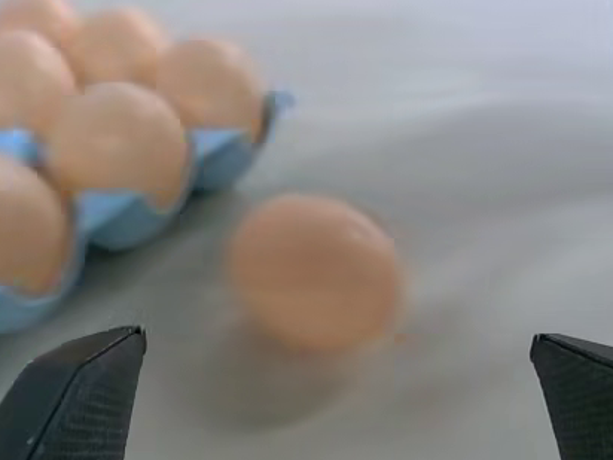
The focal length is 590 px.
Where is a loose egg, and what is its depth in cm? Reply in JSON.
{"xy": [314, 273], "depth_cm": 13.6}
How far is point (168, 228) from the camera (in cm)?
19.7
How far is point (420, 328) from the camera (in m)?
0.165
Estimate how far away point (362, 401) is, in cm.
14.7
